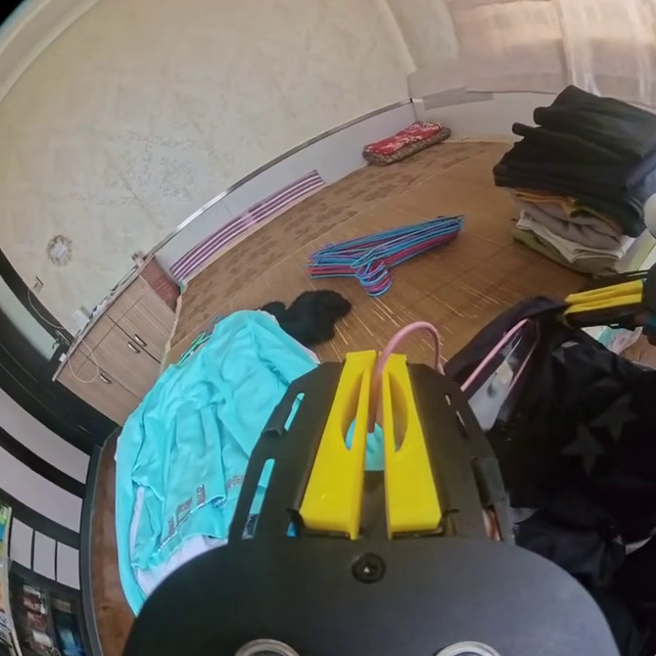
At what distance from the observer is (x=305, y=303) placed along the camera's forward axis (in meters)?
0.74

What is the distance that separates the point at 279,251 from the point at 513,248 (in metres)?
1.14

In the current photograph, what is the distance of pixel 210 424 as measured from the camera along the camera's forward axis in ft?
1.88

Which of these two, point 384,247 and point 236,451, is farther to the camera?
point 384,247

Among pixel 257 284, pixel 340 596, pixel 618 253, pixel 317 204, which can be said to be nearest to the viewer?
pixel 340 596

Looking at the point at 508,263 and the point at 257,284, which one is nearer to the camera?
the point at 508,263

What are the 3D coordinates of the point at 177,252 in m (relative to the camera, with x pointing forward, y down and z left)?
(2.039, -0.609, 1.214)

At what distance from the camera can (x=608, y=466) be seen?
0.622 ft

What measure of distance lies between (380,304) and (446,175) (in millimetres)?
972

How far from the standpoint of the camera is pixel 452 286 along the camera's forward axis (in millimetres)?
611

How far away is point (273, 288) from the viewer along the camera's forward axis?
3.679 ft

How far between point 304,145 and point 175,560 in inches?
96.00

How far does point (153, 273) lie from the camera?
1841 millimetres

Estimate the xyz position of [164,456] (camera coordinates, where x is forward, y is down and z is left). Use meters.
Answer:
(0.588, 0.304, 0.420)

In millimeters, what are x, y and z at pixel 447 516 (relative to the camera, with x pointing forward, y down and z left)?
(53, 46, -27)

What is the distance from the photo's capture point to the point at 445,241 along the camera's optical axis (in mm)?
754

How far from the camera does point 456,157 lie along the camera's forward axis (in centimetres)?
136.0

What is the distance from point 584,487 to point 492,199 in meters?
0.97

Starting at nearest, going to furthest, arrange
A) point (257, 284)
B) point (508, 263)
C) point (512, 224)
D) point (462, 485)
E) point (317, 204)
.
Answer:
point (462, 485) < point (508, 263) < point (512, 224) < point (257, 284) < point (317, 204)

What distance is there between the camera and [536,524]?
0.20 meters

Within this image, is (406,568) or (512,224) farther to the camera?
(512,224)

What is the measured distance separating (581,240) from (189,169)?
7.659 ft

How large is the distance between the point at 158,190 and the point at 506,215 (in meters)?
2.26
